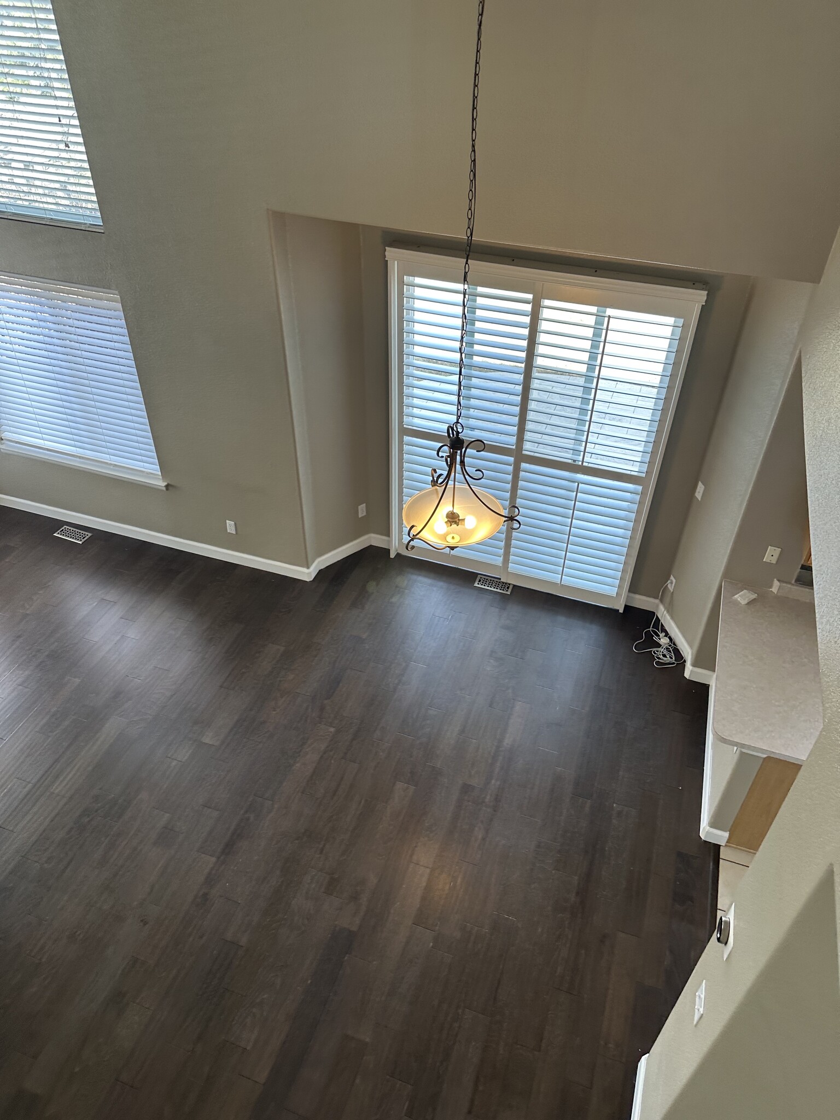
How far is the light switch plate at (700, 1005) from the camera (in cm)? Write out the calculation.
Edges: (701, 983), (698, 1022)
Real span ~ 14.9 cm
Span in the image = sqrt((701 - 698)**2 + (1022 - 983)**2) = 39 px
Focal length ~ 720 px
Depth = focal length * real span / span in the image = 720 * 14.9 / 39 = 275.1 cm
